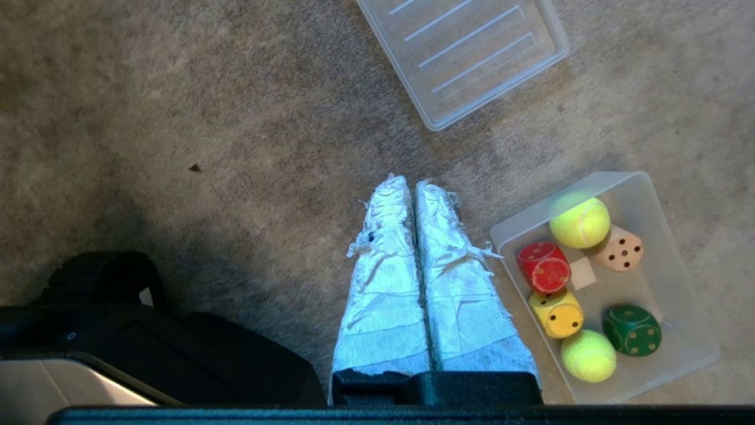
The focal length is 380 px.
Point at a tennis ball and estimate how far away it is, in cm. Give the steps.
Pixel: (588, 353)
Endpoints: (567, 369), (611, 344)
Apparent size = √((611 − 567)² + (369 − 344)²) = 51 px
Real size ≈ 6.4 cm
Depth = focal length × real size / apparent size = 380 × 6.4 / 51 = 47.7 cm
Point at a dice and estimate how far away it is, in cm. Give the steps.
Pixel: (630, 323)
Endpoints: (632, 305), (632, 356)
Apparent size = 356 − 305 = 51 px
Real size ≈ 6.5 cm
Depth = focal length × real size / apparent size = 380 × 6.5 / 51 = 48.4 cm
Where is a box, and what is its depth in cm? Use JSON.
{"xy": [651, 287], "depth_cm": 49.6}
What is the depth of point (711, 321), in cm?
52.9
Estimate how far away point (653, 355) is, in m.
0.502
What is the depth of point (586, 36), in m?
0.438
